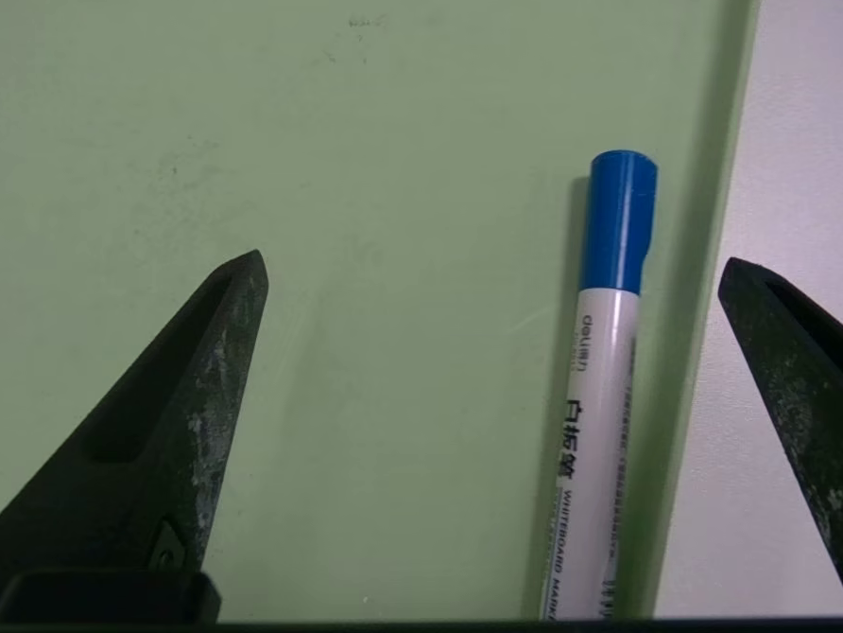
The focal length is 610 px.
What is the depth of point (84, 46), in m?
0.18
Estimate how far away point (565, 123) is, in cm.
17.7
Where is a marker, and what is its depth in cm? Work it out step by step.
Pixel: (582, 560)
Opposite edges: (568, 383), (630, 389)
Size in pixels = sqrt((630 - 568)^2 + (389 - 383)^2) = 62 px
Actual size: about 1.5 cm
Distance = focal length * actual size / size in pixels = 610 * 1.5 / 62 = 14.8 cm
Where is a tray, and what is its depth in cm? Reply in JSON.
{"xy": [132, 115], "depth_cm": 17.9}
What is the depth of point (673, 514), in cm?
15.4
